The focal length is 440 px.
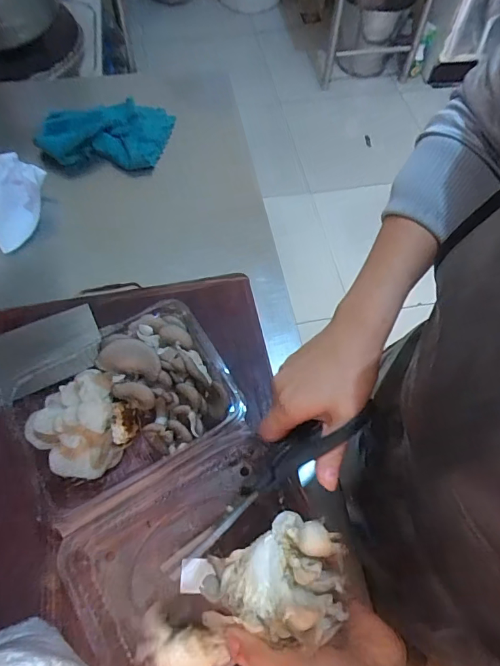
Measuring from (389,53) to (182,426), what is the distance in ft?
7.296

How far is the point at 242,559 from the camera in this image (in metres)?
0.340

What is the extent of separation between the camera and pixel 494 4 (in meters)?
1.851

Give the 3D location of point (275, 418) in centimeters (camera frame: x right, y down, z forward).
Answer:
(2.1, 7.0, 36.5)

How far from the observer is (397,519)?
34.4cm

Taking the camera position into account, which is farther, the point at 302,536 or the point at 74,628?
the point at 74,628

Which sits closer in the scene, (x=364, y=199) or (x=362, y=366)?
(x=362, y=366)

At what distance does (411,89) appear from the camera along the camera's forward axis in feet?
7.219

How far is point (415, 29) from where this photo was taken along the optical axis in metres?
1.961

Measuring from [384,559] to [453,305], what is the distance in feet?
0.851

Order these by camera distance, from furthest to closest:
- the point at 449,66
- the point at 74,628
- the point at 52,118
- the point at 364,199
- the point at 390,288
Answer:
the point at 449,66 > the point at 364,199 > the point at 52,118 > the point at 74,628 > the point at 390,288

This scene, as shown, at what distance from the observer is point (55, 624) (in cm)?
41.2

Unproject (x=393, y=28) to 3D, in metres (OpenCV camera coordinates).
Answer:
(0.630, -1.337, 1.944)

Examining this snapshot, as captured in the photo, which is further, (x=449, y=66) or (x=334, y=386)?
(x=449, y=66)

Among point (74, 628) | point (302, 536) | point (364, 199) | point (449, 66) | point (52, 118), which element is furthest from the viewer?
point (449, 66)

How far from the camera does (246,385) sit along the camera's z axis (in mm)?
537

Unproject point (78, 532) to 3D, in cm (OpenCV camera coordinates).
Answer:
(-15.9, 18.5, 41.2)

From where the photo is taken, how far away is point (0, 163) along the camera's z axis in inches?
25.47

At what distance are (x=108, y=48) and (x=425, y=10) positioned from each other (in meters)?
1.498

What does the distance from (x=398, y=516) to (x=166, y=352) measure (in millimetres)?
260

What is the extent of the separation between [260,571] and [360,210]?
1.750 meters

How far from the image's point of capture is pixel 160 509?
1.462 ft

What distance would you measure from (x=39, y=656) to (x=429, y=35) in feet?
8.048
